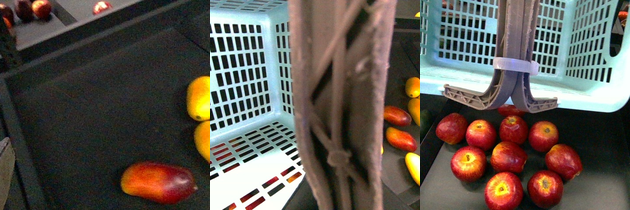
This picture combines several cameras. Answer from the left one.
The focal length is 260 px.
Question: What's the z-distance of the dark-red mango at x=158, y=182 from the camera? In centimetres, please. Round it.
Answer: 42 cm

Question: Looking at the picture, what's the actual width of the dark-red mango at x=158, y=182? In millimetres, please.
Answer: 62 mm

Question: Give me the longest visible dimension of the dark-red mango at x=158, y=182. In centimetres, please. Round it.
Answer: 12 cm

